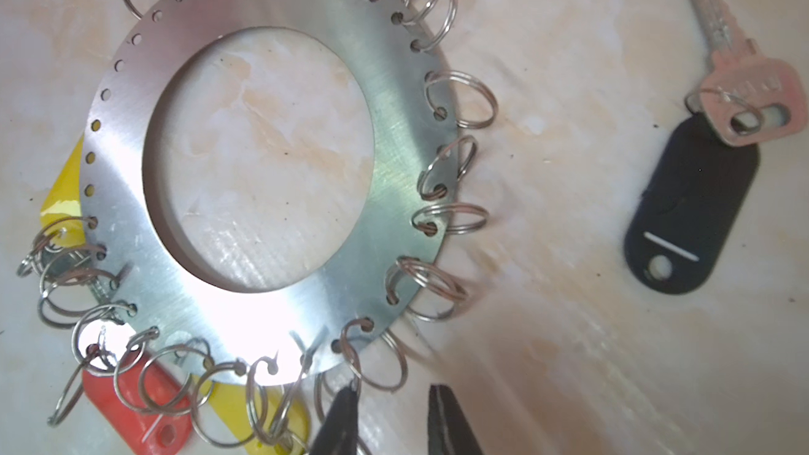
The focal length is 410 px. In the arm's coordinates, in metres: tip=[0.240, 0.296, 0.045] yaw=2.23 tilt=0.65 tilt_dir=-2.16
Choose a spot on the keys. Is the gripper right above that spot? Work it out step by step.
Keys: at (689, 205)
Where the gripper would land: (412, 366)
Gap right in the image ≈ 0.078 m
Gap up in the image ≈ 0.045 m
Image right, in the arm's axes = (cos(yaw), sin(yaw)) = (cos(2.23), sin(2.23)) = (-0.612, 0.790)
Image up, in the arm's axes = (-sin(yaw), cos(yaw)) = (-0.790, -0.612)
Move = gap right × image right + gap up × image up = 0.078 × (-0.612, 0.790) + 0.045 × (-0.790, -0.612) = (-0.083, 0.034) m
Goal = tip + move = (0.240, 0.296) + (-0.083, 0.034) = (0.157, 0.330) m
Distance to move = √((-0.083)² + 0.034²) = 0.090 m
Lined up (within 0.02 m)? 0.090 ≥ 0.02, so no
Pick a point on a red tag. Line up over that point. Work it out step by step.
Red tag: at (143, 423)
Where the gripper would land: (412, 366)
Gap right in the image ≈ -0.095 m
Gap up in the image ≈ -0.023 m
Image right, in the arm's axes = (cos(yaw), sin(yaw)) = (cos(2.23), sin(2.23)) = (-0.612, 0.790)
Image up, in the arm's axes = (-sin(yaw), cos(yaw)) = (-0.790, -0.612)
Move = gap right × image right + gap up × image up = -0.095 × (-0.612, 0.790) + (-0.023) × (-0.790, -0.612) = (0.076, -0.061) m
Goal = tip + move = (0.240, 0.296) + (0.076, -0.061) = (0.316, 0.235) m
Distance to move = √(0.076² + (-0.061)²) = 0.097 m
Lined up before the move (within 0.02 m)? 0.097 ≥ 0.02, so no
